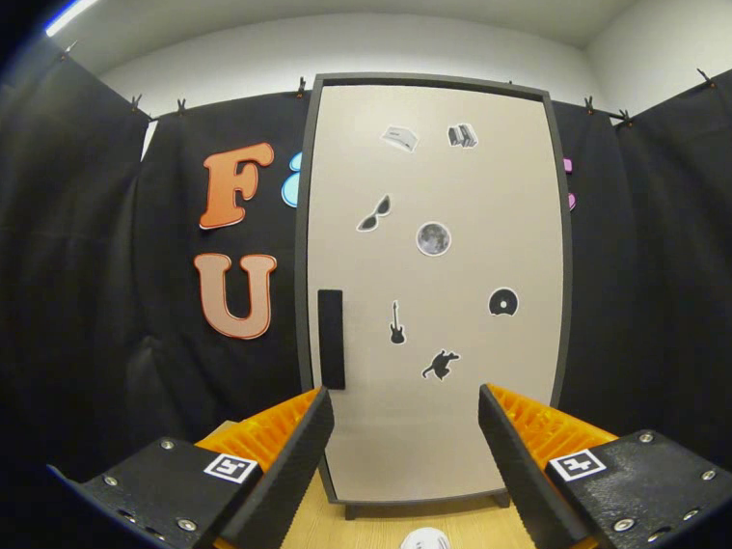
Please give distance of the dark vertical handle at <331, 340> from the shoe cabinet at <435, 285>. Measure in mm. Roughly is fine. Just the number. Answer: 149
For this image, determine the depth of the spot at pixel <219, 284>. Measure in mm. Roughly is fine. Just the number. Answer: 937
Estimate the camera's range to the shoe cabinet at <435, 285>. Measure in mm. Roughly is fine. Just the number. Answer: 379
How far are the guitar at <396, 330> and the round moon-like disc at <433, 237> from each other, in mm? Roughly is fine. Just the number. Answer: 138
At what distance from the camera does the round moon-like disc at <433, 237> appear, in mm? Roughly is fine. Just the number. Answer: 379
